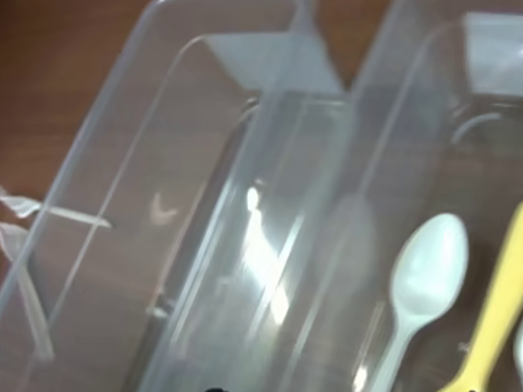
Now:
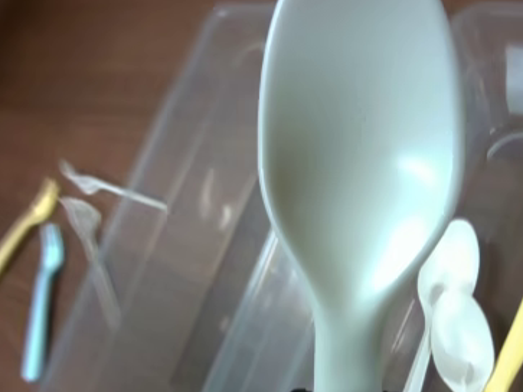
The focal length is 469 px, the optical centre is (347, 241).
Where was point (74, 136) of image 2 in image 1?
[10, 158]
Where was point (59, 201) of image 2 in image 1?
out of view
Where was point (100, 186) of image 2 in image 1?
[33, 207]
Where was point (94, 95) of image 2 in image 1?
[33, 116]
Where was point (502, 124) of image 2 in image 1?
[465, 106]
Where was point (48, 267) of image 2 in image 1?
out of view
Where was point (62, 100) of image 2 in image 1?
out of view
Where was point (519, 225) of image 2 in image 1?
[493, 209]
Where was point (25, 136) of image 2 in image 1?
out of view
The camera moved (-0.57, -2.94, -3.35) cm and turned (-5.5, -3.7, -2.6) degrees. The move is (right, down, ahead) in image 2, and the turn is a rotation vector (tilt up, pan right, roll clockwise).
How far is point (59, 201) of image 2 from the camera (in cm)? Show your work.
Match in image 1: out of view, so can't triangulate
Depth ~ 51.6 cm
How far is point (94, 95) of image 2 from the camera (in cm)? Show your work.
Match in image 1: (33, 116)
Lens distortion: small
With the camera's turn undone = (33, 116) rotated by (5.5, 3.7, 2.6) degrees = (73, 59)
Parallax in y = 59 - 95 = -36 px
Pixels from centre = 59 - 241 = -182 px
Depth = (focal length * move down - pixels from centre * move ahead) / parallax = (469 * (-2.94) - (-182) * (-3.35)) / (-36) = (-1378.86 - 609.7) / (-36) = -1988.56 / (-36) = 55.2 cm
